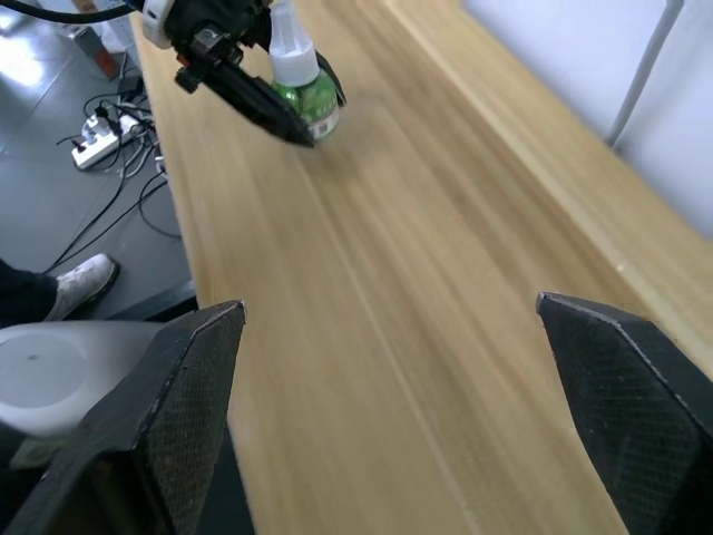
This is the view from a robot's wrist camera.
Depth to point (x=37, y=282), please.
~103.6 centimetres
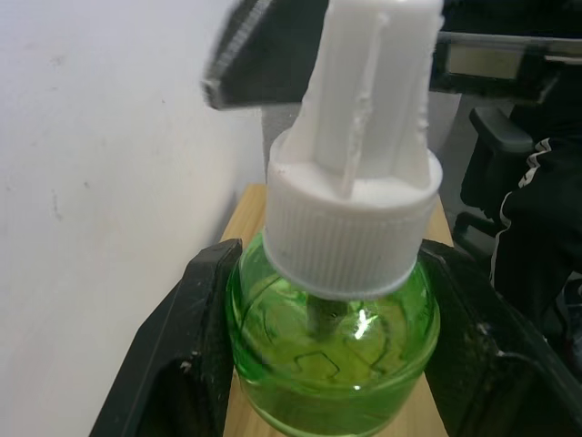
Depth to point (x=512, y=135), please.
~85.9 centimetres
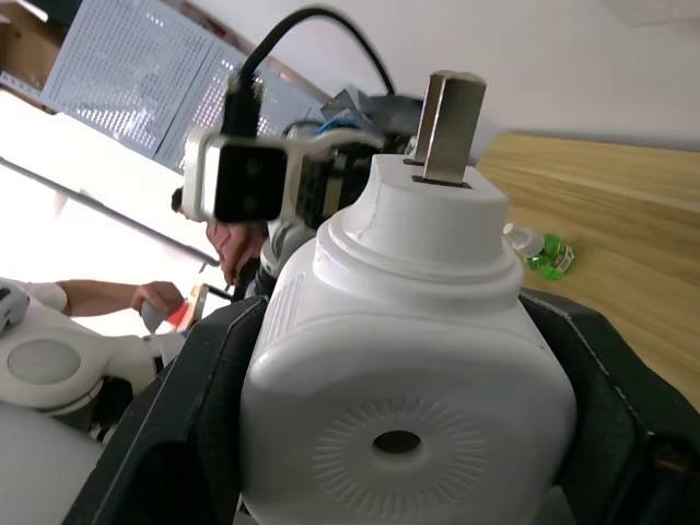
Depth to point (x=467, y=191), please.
~6.9 centimetres
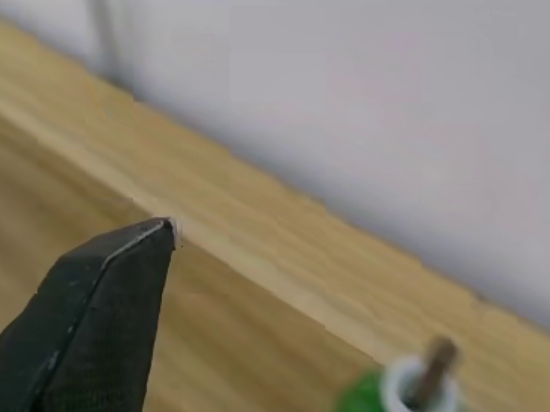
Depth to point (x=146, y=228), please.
~9.8 centimetres
